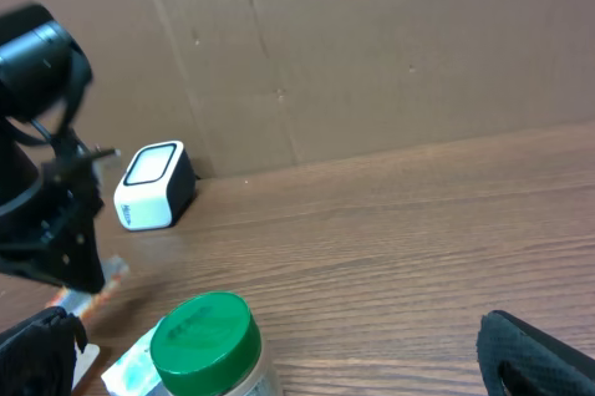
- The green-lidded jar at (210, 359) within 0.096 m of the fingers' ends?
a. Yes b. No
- b. No
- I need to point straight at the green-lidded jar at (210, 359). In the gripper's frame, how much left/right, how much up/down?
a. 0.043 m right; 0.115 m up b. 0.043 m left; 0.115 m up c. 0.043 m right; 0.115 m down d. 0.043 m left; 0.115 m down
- d. 0.043 m left; 0.115 m down
